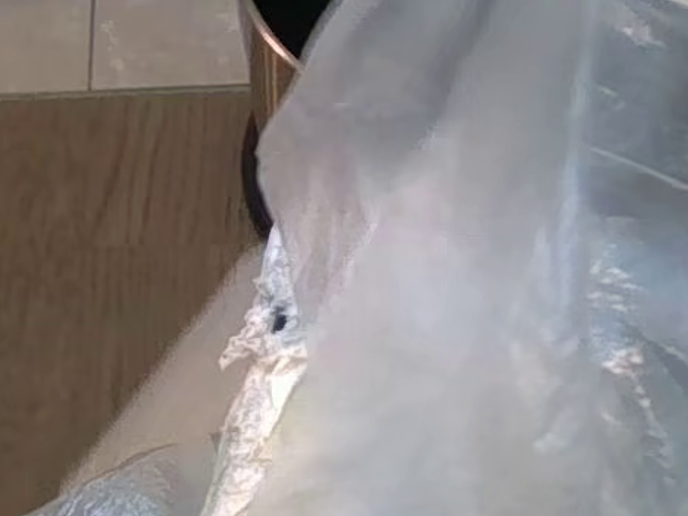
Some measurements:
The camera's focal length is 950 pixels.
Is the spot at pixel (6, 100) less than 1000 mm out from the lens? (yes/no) Yes.
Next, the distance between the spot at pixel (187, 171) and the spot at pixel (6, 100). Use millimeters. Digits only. 163
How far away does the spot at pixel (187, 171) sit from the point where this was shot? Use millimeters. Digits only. 749
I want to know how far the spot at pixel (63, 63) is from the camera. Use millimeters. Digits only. 773
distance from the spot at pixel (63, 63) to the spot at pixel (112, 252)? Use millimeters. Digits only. 171
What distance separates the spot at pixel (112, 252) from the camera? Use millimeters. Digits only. 727
